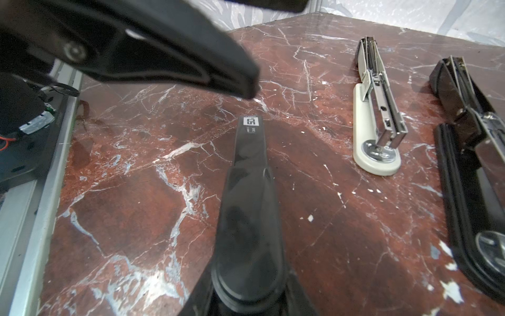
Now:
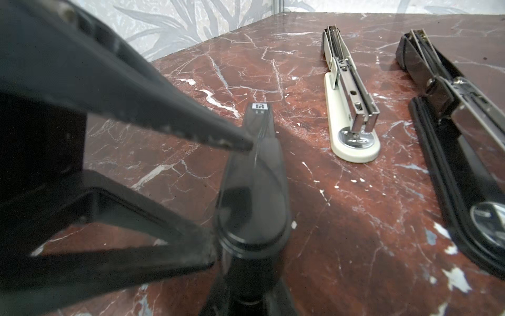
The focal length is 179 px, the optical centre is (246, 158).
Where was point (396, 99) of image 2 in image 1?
[422, 121]
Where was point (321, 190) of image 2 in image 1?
[339, 193]
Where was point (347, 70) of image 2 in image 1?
[380, 85]
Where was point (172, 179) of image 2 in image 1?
[201, 157]
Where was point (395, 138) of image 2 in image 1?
[416, 158]
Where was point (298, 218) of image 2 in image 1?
[315, 213]
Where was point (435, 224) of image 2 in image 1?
[440, 242]
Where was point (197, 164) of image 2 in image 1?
[225, 147]
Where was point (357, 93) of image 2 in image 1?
[386, 109]
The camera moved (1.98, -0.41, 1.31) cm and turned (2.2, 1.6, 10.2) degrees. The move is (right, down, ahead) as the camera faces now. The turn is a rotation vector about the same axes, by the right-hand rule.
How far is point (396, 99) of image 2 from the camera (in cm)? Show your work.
Same point in image 1: (422, 121)
Lens distortion: small
With the camera's turn undone = (422, 121) rotated by (-2.2, -1.6, -10.2) degrees = (402, 100)
Parallax in x = 402 - 396 = 6 px, too small to triangulate
Depth by eye ≈ 19.9 cm
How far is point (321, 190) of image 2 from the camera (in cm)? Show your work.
Same point in image 1: (339, 193)
Lens distortion: small
With the camera's turn undone = (339, 193) rotated by (-2.2, -1.6, -10.2) degrees = (339, 183)
Parallax in x = 339 - 321 = 18 px
Pixels from centre = 339 - 246 = 93 px
Depth = (focal length * move right - pixels from centre * move ahead) / parallax = (179 * 1.98 - 93 * 1.31) / 18 = (354.42 - 121.83) / 18 = 232.59 / 18 = 12.9 cm
